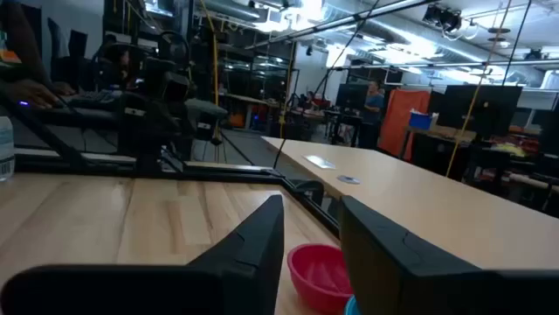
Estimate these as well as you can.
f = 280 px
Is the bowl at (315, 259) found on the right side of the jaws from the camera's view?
yep
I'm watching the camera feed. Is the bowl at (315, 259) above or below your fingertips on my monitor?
In the photo, the bowl at (315, 259) is below the fingertips.
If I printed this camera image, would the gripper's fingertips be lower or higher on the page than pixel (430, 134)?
In the camera image, the gripper's fingertips appear lower than pixel (430, 134).
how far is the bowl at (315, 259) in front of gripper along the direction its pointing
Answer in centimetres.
The bowl at (315, 259): 25.5 cm.
